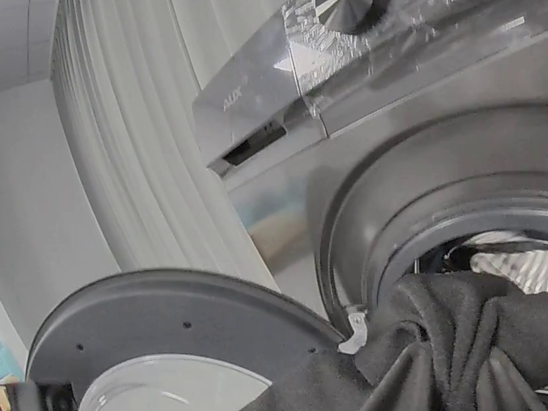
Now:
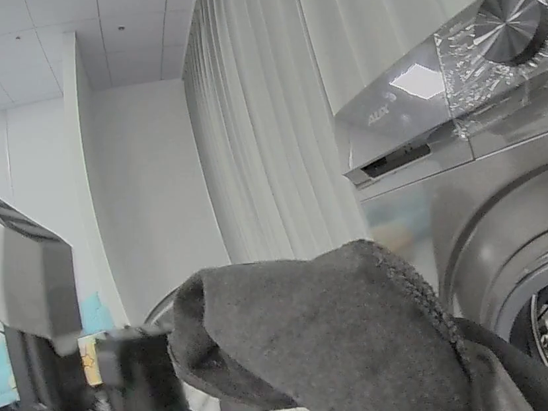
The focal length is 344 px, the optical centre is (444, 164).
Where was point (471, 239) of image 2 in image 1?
[339, 218]
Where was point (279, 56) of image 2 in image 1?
[148, 44]
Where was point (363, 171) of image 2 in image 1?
[225, 160]
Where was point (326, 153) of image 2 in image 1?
[204, 146]
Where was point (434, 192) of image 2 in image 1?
[304, 173]
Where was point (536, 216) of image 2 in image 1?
[398, 190]
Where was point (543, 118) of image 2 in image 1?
[392, 88]
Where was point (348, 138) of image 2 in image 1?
[208, 127]
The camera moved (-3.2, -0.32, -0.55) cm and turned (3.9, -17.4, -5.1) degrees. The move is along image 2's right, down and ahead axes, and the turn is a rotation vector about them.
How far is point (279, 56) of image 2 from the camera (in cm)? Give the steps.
Same point in image 1: (148, 44)
Lens distortion: too large to triangulate
Depth ~ 146.7 cm
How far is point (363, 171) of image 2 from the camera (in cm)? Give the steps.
Same point in image 1: (225, 160)
Lens distortion: too large to triangulate
Depth ~ 41.8 cm
